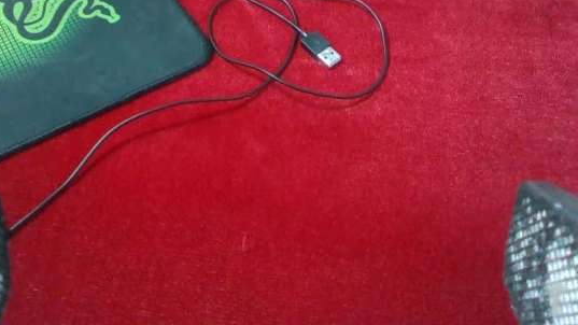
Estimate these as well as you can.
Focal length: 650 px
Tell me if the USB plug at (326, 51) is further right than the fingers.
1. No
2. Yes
2
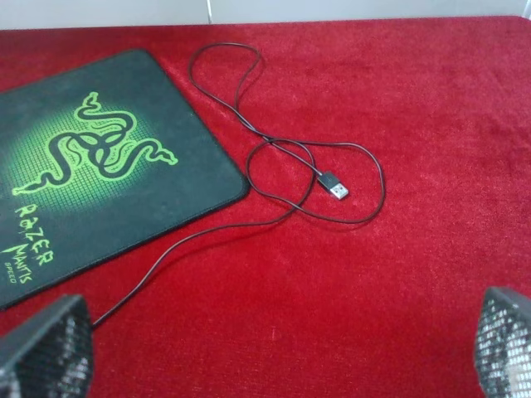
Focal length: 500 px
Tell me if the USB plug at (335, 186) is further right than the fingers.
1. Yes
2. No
1
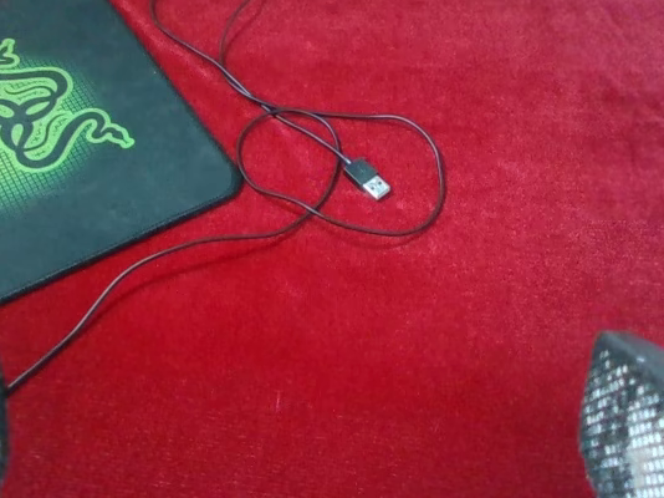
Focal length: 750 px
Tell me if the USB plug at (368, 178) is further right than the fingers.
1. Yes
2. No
1
